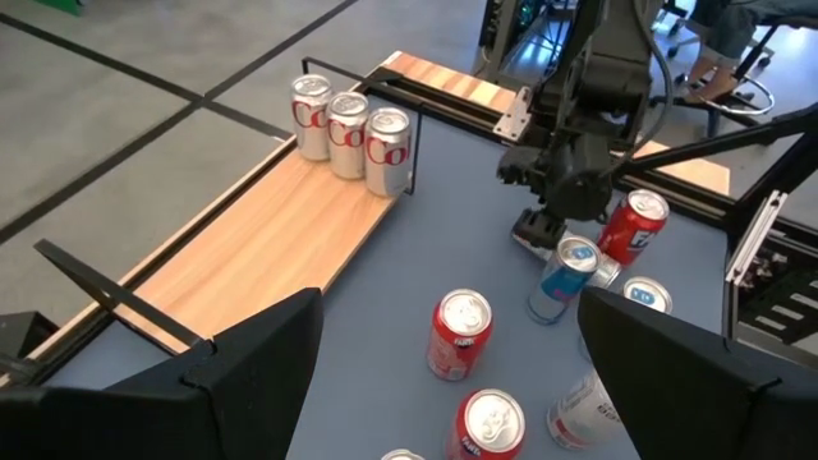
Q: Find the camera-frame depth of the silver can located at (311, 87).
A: About 60.1 centimeters from the camera.
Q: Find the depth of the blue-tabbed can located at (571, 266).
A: About 48.1 centimeters from the camera.
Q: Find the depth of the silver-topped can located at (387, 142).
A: About 56.7 centimeters from the camera.
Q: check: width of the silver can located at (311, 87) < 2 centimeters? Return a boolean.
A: false
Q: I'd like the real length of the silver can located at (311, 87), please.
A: 12.7 centimeters end to end.
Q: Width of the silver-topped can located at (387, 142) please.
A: I'd estimate 6.4 centimeters.
